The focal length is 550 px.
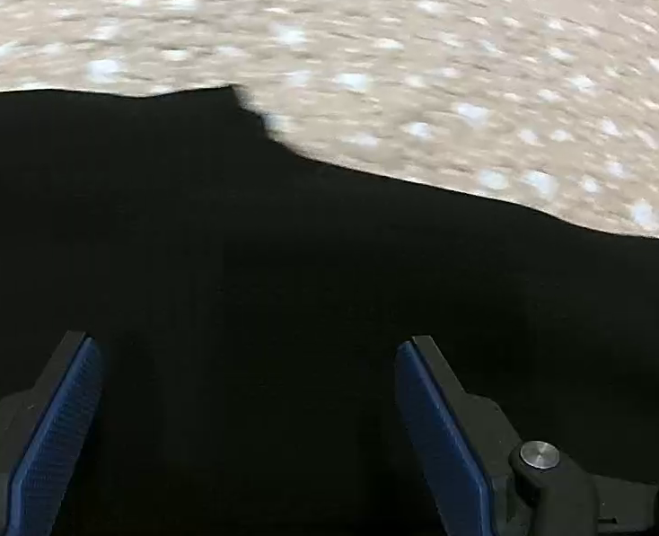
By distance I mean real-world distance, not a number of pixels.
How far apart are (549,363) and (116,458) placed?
13.3 cm

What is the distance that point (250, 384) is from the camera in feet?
0.476

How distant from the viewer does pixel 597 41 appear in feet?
1.023

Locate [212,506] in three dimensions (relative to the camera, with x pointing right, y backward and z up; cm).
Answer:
(-2.9, -13.3, -6.3)

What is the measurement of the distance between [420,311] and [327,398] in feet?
0.123

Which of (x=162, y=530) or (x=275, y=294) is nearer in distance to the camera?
(x=162, y=530)

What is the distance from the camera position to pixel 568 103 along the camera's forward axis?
26.9 cm

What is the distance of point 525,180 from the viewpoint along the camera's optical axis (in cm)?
23.2

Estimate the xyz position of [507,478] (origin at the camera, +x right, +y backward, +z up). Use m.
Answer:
(0.028, -0.077, -0.032)

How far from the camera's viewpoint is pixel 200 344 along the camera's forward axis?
0.481 ft

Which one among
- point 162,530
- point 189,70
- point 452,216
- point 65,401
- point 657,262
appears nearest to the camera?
point 65,401

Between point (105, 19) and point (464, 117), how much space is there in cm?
17.9

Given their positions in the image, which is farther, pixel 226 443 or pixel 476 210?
pixel 476 210

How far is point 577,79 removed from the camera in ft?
0.932

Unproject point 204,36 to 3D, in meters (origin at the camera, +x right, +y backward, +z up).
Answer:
(-0.057, -0.239, 0.109)

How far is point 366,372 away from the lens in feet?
0.499

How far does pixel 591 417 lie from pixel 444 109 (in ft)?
0.488

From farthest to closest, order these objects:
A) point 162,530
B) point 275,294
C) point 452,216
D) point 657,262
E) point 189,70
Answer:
point 189,70
point 657,262
point 452,216
point 275,294
point 162,530

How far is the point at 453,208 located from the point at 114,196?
0.109 meters

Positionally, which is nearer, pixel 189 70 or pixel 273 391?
pixel 273 391

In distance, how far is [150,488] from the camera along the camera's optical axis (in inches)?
5.15

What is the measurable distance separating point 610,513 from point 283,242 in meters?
0.116

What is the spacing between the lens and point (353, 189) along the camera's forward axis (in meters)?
0.174
